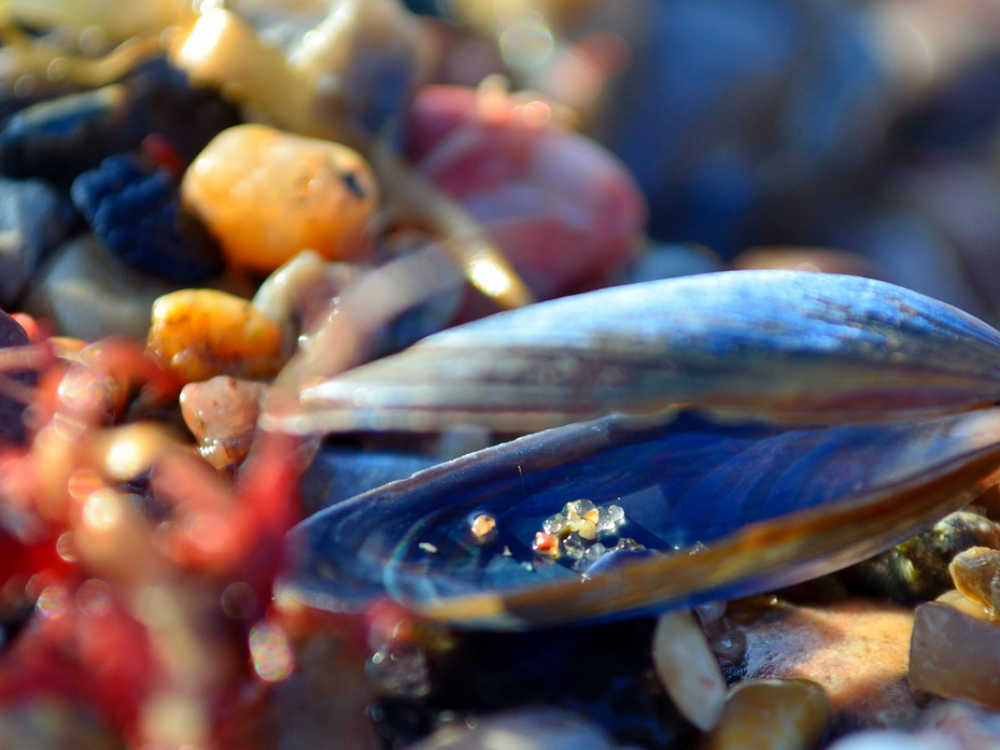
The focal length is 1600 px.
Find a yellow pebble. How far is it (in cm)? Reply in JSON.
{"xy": [281, 197], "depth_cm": 10.1}
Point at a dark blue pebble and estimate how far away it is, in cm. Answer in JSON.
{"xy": [145, 220], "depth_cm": 10.0}
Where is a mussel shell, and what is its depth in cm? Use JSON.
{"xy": [681, 362], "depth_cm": 7.5}
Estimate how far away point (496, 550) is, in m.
0.086
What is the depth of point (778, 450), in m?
0.089
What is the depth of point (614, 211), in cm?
11.6
